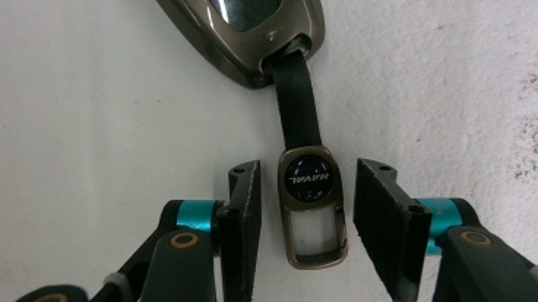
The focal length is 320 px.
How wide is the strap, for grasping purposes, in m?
0.01 m.

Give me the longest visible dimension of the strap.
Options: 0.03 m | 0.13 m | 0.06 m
0.03 m

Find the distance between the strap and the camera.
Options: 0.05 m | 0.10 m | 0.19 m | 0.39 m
0.10 m

